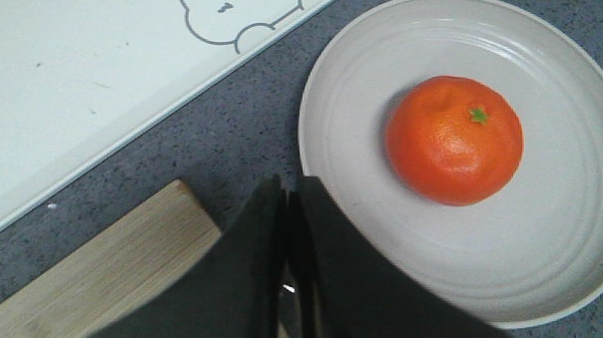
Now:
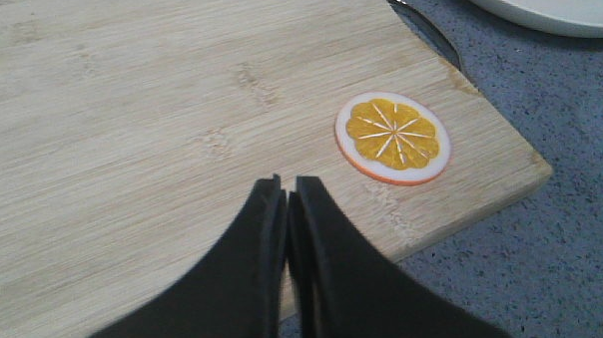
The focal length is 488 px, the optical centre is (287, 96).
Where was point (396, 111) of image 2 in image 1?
out of view
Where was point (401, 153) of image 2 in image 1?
out of view
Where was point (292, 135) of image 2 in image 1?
out of view
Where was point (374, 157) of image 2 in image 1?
out of view
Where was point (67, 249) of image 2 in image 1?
out of view
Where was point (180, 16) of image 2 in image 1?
out of view
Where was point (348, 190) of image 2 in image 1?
out of view
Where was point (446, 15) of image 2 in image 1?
hidden
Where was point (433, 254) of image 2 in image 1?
out of view
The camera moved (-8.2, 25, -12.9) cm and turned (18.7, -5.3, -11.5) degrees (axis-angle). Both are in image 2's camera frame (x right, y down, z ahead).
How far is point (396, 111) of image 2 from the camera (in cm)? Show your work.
In image 1: out of view, so can't triangulate
Estimated depth ≈ 26.0 cm
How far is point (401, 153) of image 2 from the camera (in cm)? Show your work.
In image 1: out of view, so can't triangulate
Estimated depth ≈ 24.2 cm
